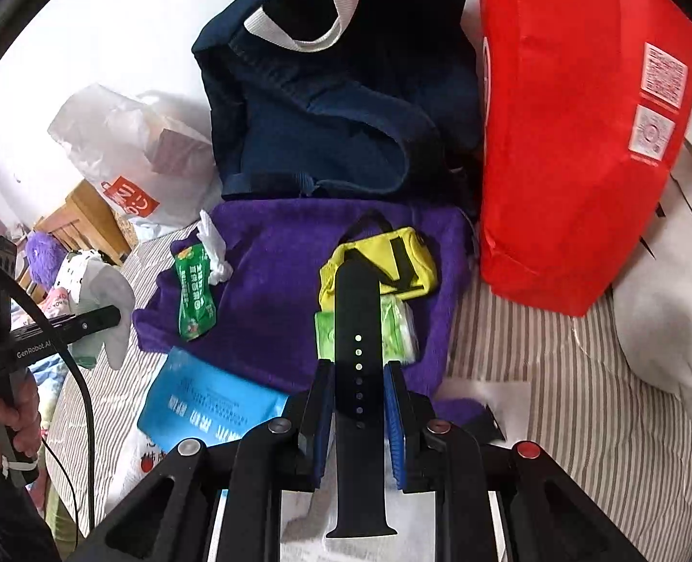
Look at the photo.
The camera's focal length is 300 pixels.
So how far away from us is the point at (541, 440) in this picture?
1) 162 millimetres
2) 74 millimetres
1
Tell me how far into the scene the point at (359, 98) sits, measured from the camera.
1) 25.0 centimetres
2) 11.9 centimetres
1
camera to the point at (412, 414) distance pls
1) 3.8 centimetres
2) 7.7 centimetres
2
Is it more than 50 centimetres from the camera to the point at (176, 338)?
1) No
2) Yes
1
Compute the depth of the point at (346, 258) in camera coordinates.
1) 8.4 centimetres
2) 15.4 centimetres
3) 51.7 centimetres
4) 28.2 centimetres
4
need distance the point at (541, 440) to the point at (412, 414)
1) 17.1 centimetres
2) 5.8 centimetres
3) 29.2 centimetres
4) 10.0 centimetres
1
